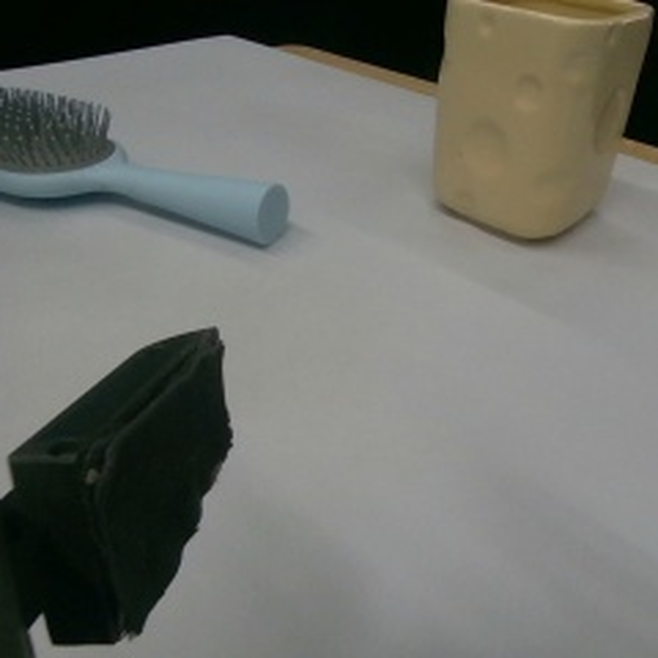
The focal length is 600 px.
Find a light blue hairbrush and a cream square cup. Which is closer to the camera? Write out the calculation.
Light blue hairbrush: at (17, 141), depth: about 31.6 cm
Cream square cup: at (541, 58), depth: about 26.2 cm
Comparison: 26.2 < 31.6
Closer: cream square cup
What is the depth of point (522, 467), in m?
0.20
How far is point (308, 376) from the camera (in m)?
0.23
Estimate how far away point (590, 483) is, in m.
0.20
